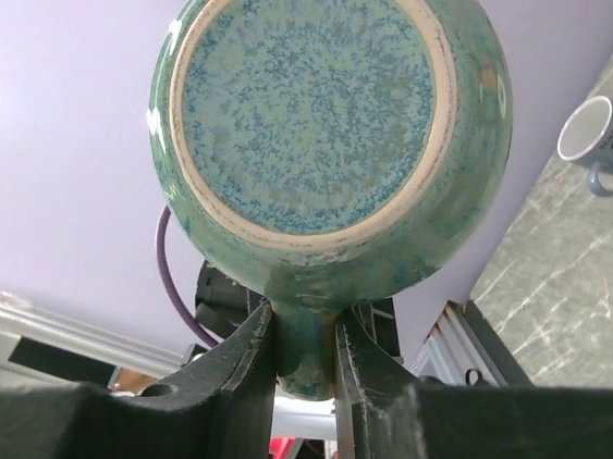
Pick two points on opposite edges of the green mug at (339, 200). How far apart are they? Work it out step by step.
Actual size ≈ 8.2 cm
Opposite edges: (168, 200), (491, 200)
Size in the image = 491 − 168 = 323 px
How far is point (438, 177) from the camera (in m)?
0.10
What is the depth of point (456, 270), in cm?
74.0
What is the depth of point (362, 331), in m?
0.11
